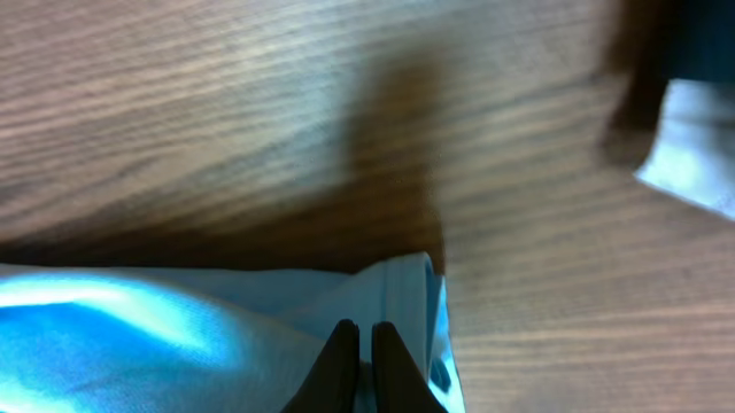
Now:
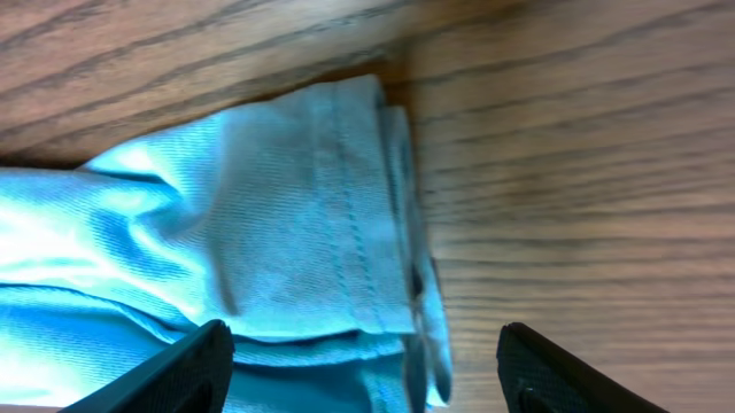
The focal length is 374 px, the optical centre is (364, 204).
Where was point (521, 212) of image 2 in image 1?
[504, 326]
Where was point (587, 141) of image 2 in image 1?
[535, 288]
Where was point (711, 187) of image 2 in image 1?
[607, 310]
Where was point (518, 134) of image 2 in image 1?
[497, 285]
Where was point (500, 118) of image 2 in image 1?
[486, 277]
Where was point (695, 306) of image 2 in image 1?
[619, 381]
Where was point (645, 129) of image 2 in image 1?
[565, 281]
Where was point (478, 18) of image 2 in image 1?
[472, 233]
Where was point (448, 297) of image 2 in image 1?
[462, 381]
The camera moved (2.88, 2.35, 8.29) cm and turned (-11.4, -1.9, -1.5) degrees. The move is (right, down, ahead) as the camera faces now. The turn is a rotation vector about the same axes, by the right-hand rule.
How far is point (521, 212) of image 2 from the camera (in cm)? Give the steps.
Match in image 1: (504, 326)
Lens distortion: small
With the camera's turn undone = (504, 326) rotated by (11.4, 1.9, 1.5) degrees = (510, 252)
Shift in y = 252 - 212 = 40 px
Pixels from centre = 252 - 204 = 48 px
Depth = (focal length * move down - pixels from centre * move ahead) / shift = (374 * 2.35 - 48 * 8.29) / 40 = (878.9 - 397.92) / 40 = 480.98 / 40 = 12.0 cm
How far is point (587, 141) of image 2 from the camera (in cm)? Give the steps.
Match in image 1: (535, 288)
Lens distortion: small
With the camera's turn undone = (535, 288) rotated by (11.4, 1.9, 1.5) degrees = (544, 217)
Shift in y = 217 - 141 = 76 px
Pixels from centre = 217 - 204 = 13 px
Depth = (focal length * move down - pixels from centre * move ahead) / shift = (374 * 2.35 - 13 * 8.29) / 76 = (878.9 - 107.77) / 76 = 771.13 / 76 = 10.1 cm
